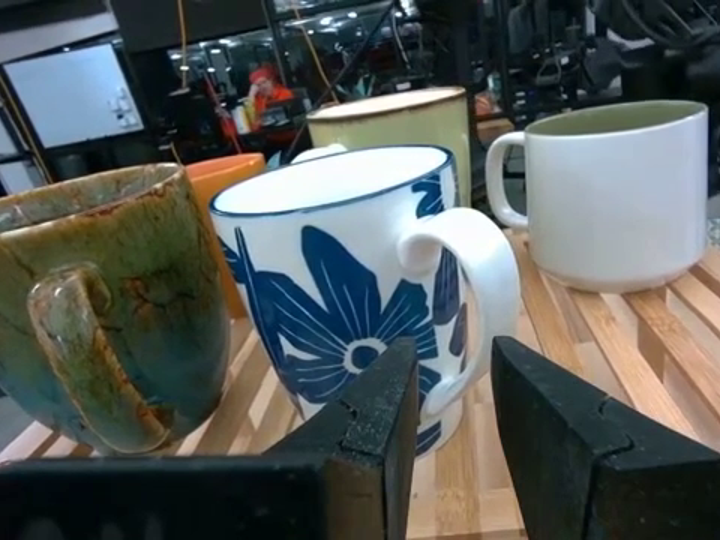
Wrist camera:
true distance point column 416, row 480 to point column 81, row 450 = 169 millimeters
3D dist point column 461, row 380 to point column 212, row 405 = 139 millimeters
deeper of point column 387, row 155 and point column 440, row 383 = point column 387, row 155
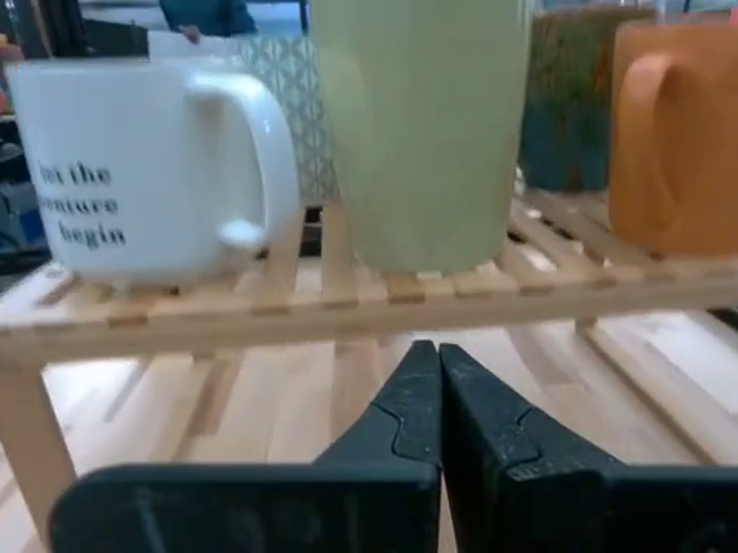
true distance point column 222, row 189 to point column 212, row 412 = 277 millimeters
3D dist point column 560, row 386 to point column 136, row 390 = 395 millimeters
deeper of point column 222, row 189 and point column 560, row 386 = point column 560, row 386
